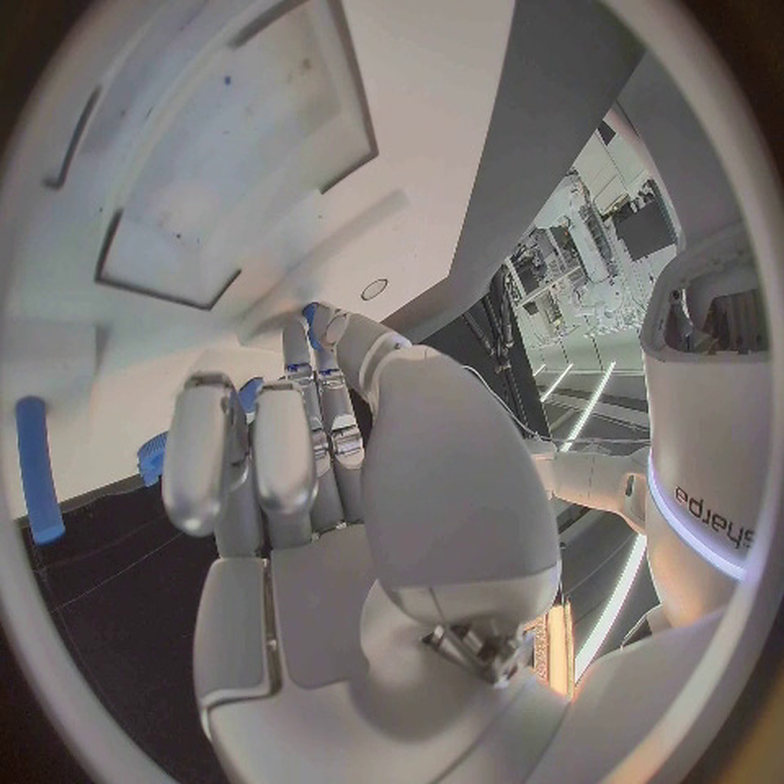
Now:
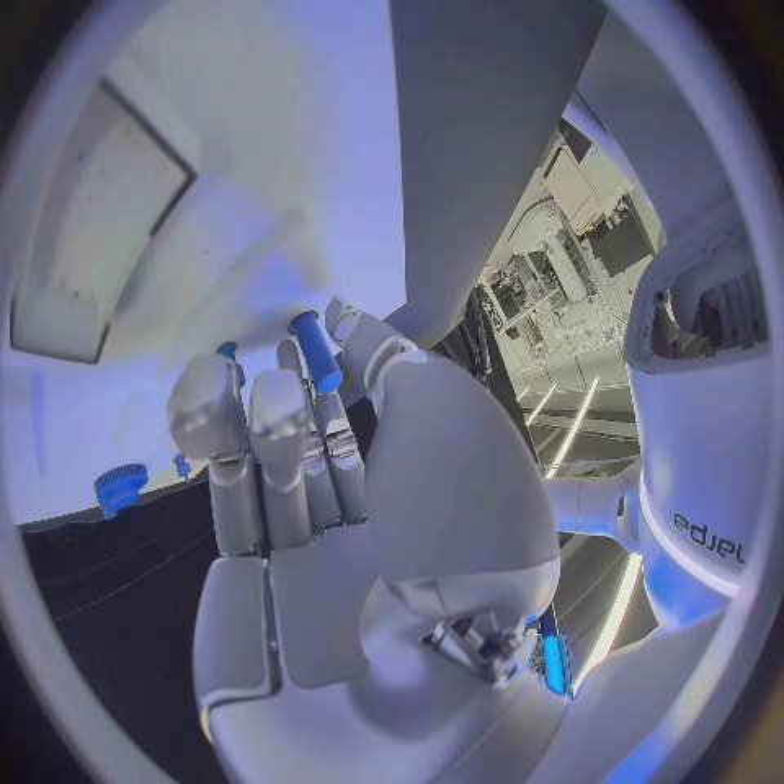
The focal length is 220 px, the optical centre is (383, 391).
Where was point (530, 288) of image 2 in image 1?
[550, 263]
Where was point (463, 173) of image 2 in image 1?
[518, 170]
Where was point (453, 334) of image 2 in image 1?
[476, 306]
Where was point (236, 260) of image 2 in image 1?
[342, 229]
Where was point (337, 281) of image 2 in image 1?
[409, 253]
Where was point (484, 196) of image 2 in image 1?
[529, 187]
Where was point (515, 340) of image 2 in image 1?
[533, 315]
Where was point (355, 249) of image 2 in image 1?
[427, 228]
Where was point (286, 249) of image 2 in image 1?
[380, 224]
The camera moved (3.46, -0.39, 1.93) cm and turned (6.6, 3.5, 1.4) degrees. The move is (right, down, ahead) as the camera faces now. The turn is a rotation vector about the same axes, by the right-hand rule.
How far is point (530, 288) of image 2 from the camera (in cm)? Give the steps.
Match in image 1: (550, 263)
Lens distortion: too large to triangulate
Depth by eye ≈ 280.8 cm
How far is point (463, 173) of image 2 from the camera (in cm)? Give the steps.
Match in image 1: (518, 170)
Lens distortion: too large to triangulate
Depth by eye ≈ 10.7 cm
